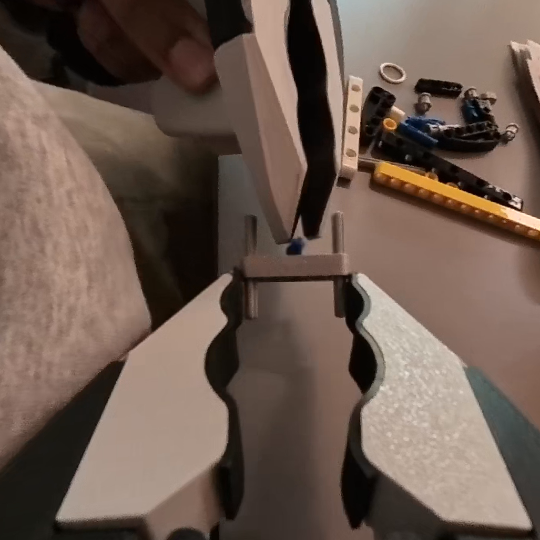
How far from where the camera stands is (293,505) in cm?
14.0

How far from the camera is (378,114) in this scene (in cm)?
24.0

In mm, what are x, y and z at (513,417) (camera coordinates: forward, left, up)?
(74, -47, -28)

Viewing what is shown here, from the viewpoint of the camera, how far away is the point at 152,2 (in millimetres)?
151

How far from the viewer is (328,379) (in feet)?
0.54

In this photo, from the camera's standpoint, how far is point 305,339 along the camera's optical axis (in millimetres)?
172

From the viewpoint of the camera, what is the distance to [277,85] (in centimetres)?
13.9

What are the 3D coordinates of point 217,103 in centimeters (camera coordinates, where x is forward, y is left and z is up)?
(15.5, 1.6, 5.6)

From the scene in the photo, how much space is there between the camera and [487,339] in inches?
7.36

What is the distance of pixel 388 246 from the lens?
204 millimetres

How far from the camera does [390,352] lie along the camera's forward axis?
9.3 cm

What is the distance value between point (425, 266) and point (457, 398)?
0.13m

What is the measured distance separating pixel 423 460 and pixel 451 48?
0.31 m

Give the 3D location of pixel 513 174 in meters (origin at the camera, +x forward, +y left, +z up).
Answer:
(0.245, -0.145, 0.054)
